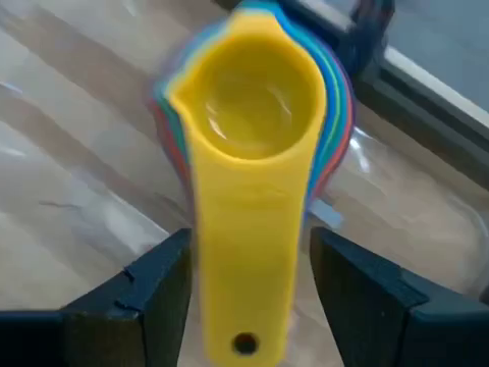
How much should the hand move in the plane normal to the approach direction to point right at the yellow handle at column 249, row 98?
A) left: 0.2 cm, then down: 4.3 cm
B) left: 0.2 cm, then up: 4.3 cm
B) left: 0.2 cm, then up: 4.3 cm
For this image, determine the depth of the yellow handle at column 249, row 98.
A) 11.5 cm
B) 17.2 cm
A) 11.5 cm
